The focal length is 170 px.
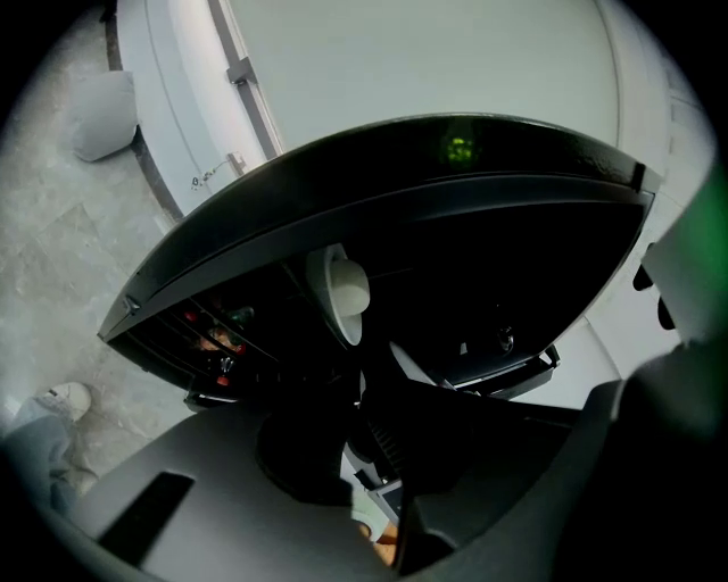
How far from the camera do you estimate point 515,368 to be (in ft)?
0.769

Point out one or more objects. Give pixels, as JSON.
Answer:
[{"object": "dark wire rack", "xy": [209, 338]}]

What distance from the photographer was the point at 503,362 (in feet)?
0.800
